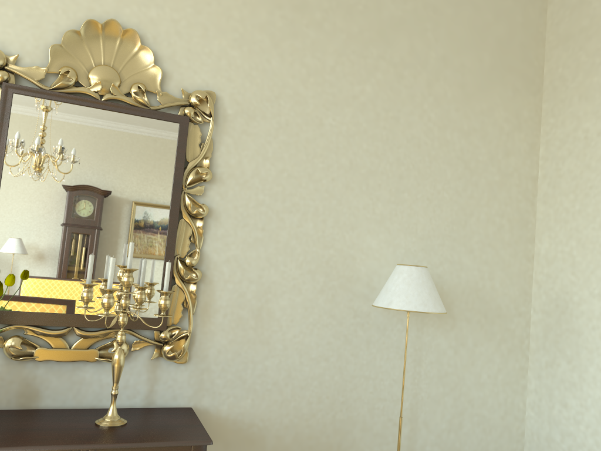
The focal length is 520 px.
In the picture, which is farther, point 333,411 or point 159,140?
point 333,411

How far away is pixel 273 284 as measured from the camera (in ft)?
9.02

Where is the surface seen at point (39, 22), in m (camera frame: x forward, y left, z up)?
(2.39, 1.20, 0.93)

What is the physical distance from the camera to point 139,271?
2458mm

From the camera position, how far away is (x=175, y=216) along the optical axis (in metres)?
2.52

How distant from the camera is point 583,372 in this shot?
2.99 meters

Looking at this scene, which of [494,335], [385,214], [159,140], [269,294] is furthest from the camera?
[494,335]

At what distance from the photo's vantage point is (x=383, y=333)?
2981 mm

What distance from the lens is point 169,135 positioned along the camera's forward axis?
2.54 metres

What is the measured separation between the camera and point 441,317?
10.3 feet

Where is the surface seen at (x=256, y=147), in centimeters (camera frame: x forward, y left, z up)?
(275, 23, 41)

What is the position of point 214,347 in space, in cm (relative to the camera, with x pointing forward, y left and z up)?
(262, 43, -62)

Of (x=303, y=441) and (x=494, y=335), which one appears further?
(x=494, y=335)

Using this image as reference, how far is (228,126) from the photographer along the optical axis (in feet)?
8.85

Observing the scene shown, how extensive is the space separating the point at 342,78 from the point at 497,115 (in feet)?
3.67

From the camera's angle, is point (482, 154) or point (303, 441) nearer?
point (303, 441)

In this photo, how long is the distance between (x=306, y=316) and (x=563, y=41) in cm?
245

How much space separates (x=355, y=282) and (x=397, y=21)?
1569 millimetres

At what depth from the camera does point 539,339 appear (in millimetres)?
3302

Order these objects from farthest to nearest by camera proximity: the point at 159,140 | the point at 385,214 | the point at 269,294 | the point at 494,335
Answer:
1. the point at 494,335
2. the point at 385,214
3. the point at 269,294
4. the point at 159,140

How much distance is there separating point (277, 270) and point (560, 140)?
6.65 ft

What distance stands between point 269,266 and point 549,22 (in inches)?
101

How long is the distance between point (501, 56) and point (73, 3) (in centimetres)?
256
